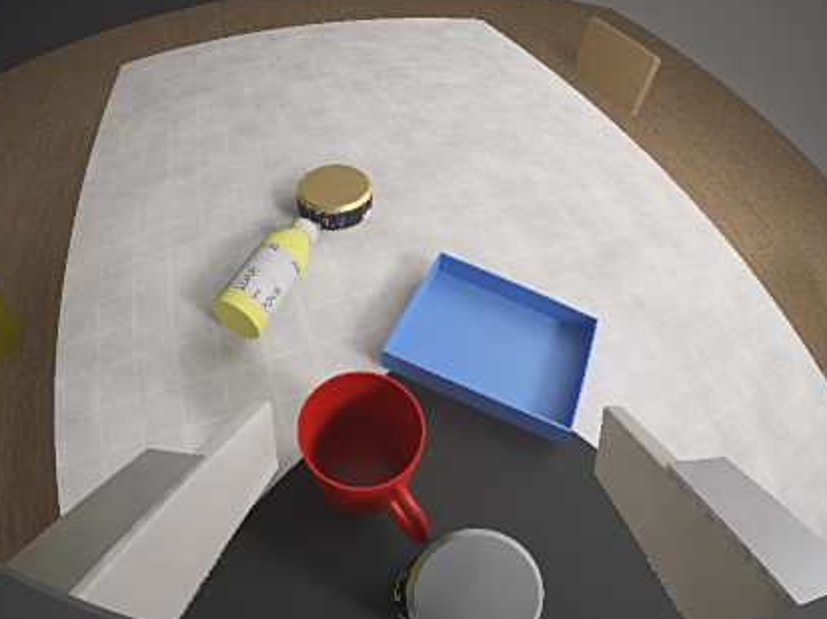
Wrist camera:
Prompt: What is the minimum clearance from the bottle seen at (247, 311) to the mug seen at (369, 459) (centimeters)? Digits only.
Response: 10.9

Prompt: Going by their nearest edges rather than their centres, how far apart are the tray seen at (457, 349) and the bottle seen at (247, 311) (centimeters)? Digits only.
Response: 10.5

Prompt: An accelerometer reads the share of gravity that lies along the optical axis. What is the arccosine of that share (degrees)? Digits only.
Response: 37

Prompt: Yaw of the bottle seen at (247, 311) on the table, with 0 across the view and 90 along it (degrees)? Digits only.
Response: 68

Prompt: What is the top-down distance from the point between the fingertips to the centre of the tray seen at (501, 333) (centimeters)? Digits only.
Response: 19.3

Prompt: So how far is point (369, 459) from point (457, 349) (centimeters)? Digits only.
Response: 13.1

